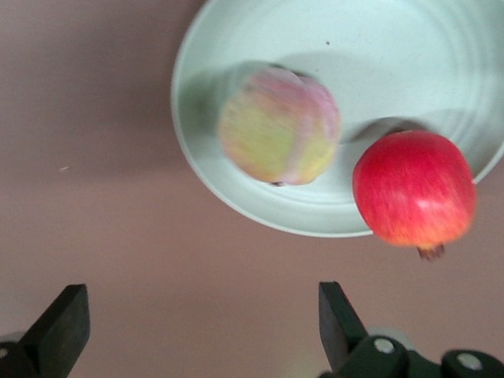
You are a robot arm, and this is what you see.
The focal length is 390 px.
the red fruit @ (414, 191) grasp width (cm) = 7.8
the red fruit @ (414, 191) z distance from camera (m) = 0.240
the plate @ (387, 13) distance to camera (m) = 0.243
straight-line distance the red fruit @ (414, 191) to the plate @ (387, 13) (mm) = 112
